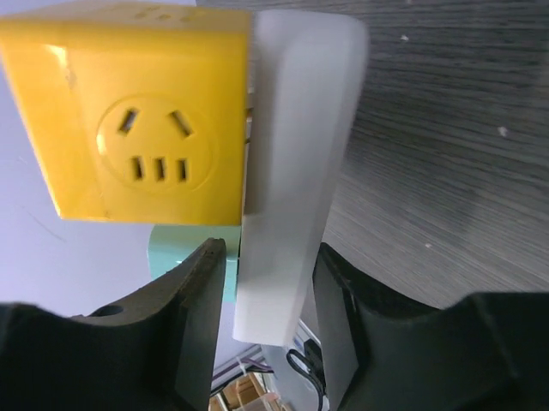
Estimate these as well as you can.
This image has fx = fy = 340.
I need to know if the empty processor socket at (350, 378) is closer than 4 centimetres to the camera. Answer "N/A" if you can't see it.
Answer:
N/A
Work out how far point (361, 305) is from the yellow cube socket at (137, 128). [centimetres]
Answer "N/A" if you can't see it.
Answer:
approx 7.0 centimetres
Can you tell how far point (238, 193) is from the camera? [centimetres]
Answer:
That's 10.0 centimetres.
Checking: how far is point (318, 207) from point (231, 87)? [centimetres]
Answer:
They're about 5.6 centimetres apart.
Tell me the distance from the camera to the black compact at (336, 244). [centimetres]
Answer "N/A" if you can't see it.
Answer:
N/A
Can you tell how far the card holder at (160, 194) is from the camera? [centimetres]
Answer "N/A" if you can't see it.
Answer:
N/A
